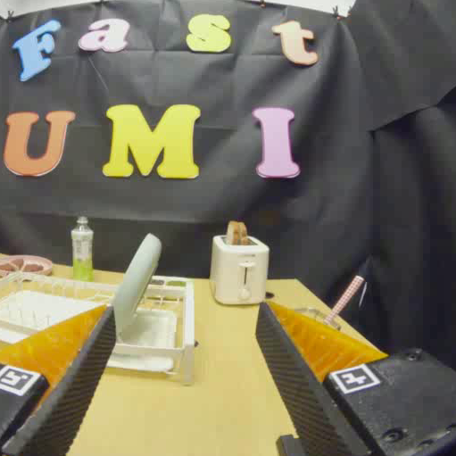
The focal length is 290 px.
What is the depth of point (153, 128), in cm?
101.0
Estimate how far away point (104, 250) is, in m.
0.982
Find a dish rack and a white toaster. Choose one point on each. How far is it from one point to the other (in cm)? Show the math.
Dish rack: pixel (27, 302), depth ≈ 49.9 cm
White toaster: pixel (237, 277), depth ≈ 63.7 cm
Offset across the image ≈ 45.8 cm
Depth offset = 63.7 − 49.9 = 13.8 cm
Distance = √(offset across the image² + depth offset²) = √(45.8² + 13.8²) = 47.8 cm
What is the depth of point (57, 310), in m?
0.481
